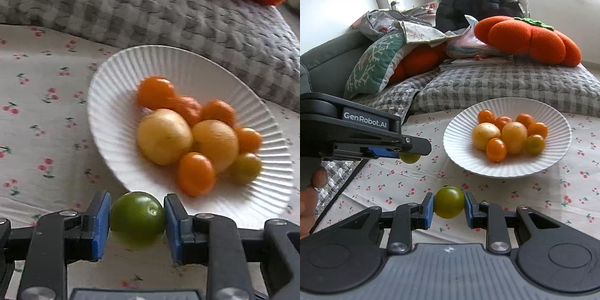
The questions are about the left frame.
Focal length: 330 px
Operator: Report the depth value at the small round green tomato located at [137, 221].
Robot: 13.8 cm.
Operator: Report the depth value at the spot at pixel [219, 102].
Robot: 31.6 cm.
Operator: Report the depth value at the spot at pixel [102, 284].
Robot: 22.0 cm.
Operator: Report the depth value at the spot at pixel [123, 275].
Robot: 23.0 cm.
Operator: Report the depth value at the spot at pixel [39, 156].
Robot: 25.6 cm.
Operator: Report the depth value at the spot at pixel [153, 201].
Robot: 14.5 cm.
